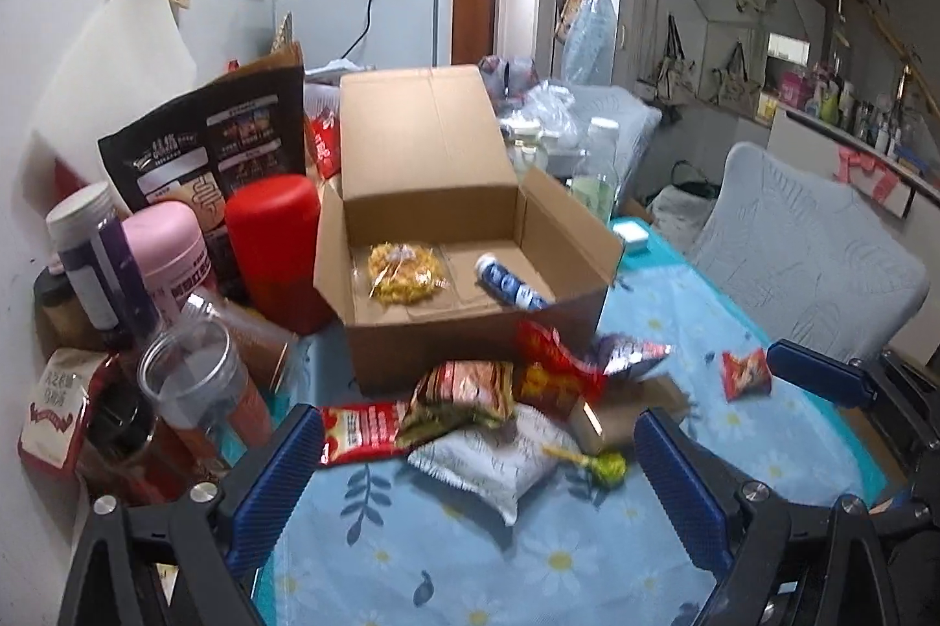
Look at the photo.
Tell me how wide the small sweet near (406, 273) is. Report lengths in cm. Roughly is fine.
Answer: 9
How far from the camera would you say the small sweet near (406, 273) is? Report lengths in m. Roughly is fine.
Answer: 0.44
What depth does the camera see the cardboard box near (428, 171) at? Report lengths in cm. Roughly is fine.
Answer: 49
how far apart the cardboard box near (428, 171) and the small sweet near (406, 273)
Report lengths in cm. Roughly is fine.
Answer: 15
